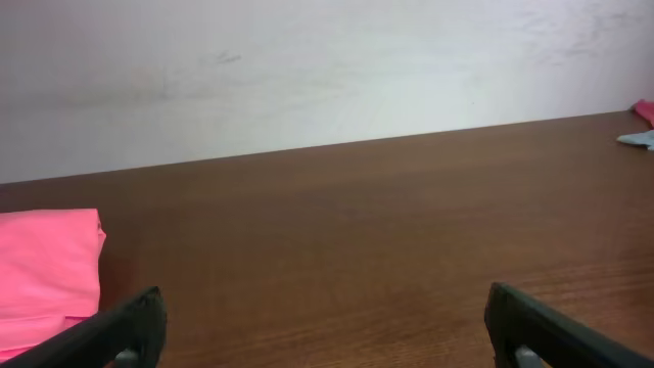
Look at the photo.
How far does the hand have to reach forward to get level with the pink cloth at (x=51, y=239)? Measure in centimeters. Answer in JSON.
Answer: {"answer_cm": 19.3}
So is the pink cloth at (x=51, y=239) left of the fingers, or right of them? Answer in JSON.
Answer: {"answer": "left"}
